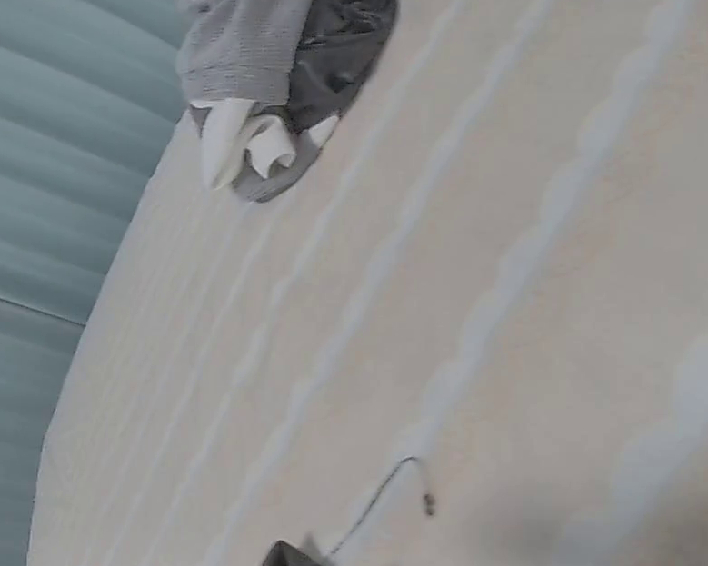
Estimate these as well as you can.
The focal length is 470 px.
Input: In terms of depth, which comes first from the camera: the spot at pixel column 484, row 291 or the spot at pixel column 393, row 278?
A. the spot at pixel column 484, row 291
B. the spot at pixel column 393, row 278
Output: A.
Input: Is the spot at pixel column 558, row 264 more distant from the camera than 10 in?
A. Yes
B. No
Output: B.
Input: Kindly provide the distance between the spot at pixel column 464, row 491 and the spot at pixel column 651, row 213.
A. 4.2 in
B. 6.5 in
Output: A.
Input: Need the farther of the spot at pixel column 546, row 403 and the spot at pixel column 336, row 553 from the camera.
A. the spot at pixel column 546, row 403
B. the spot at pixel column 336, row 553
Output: B.
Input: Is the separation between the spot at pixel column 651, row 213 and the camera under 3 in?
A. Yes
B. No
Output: B.
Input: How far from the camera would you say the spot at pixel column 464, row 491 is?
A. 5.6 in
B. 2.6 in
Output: A.
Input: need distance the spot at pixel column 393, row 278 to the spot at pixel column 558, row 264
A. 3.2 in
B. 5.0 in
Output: A.
